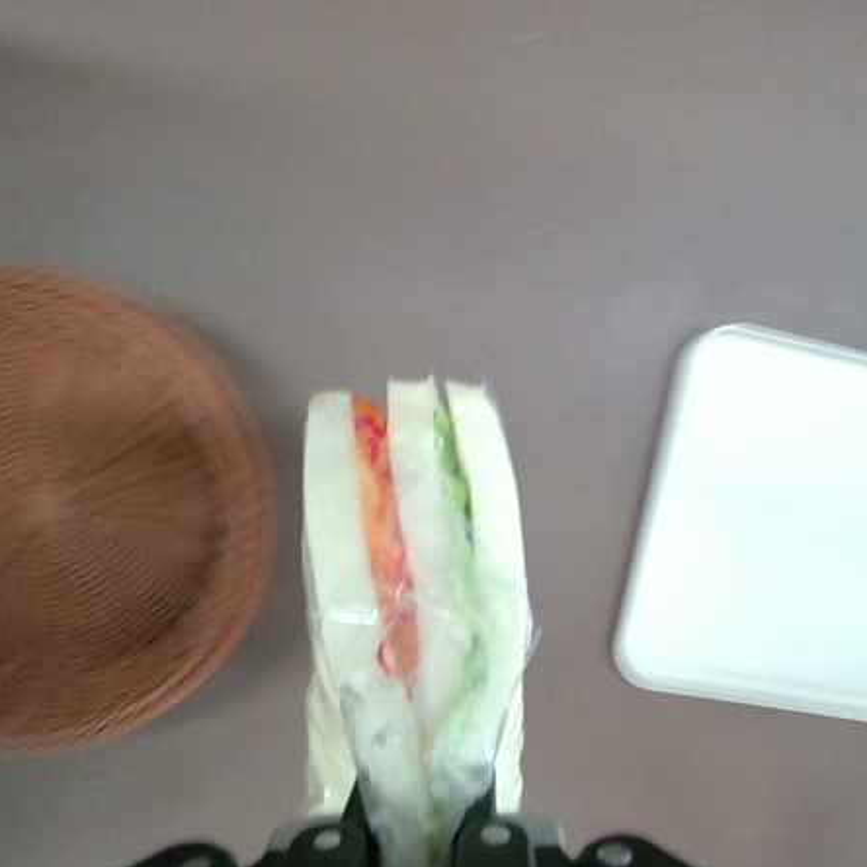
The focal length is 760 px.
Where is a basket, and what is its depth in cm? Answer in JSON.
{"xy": [71, 508], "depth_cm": 48.9}
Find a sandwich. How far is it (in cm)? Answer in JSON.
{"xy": [414, 608], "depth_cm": 14.0}
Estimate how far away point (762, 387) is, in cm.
53.7
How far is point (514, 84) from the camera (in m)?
0.493
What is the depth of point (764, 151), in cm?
51.5
